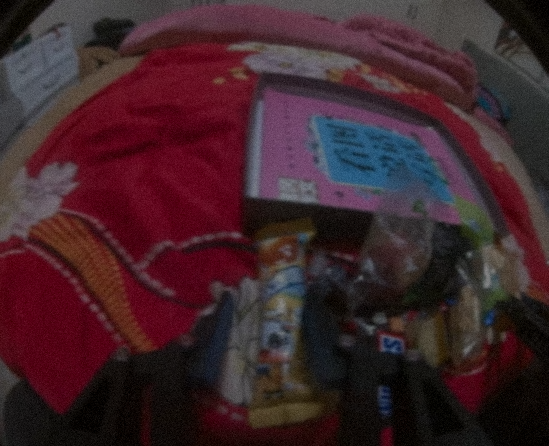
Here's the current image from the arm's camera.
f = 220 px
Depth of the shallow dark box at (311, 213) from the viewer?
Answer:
5.1 inches, roughly.
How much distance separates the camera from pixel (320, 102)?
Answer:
About 10.4 inches.
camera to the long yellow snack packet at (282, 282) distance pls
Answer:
It's about 4.1 inches away.
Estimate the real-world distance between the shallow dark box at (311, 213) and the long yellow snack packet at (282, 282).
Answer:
They're about 1.8 inches apart.
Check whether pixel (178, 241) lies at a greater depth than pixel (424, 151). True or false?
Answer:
False.
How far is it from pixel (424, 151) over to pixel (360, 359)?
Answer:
I get 11.6 inches.
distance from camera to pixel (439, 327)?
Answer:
Roughly 4.0 inches from the viewpoint.
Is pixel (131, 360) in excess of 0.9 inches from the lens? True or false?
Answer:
True.
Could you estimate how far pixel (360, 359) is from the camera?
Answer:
About 2.5 inches.
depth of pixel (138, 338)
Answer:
Maybe 3.7 inches.
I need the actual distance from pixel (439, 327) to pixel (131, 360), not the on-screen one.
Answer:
The distance is about 6.6 inches.
